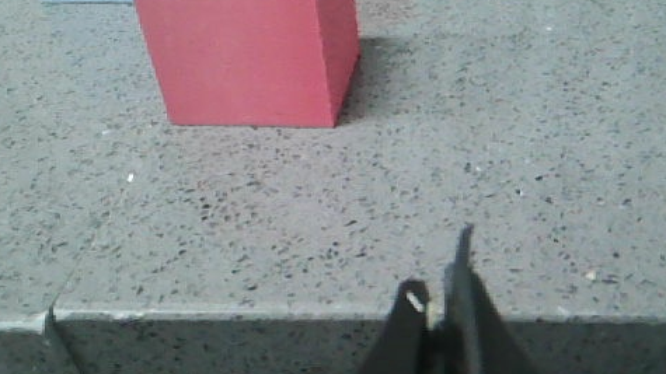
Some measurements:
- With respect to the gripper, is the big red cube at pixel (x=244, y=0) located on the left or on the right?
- Left, as far as I can tell.
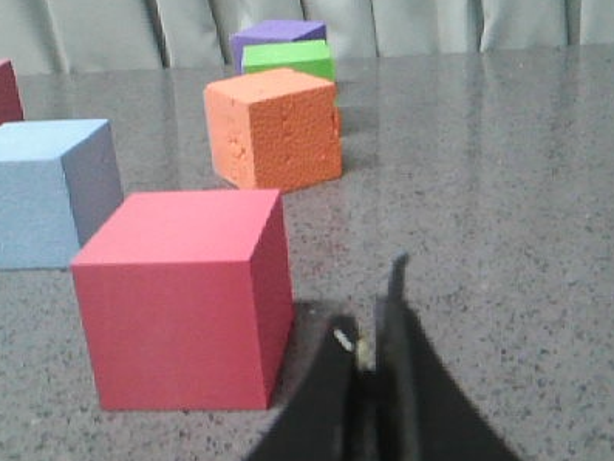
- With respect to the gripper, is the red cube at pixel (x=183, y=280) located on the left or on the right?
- Left, as far as I can tell.
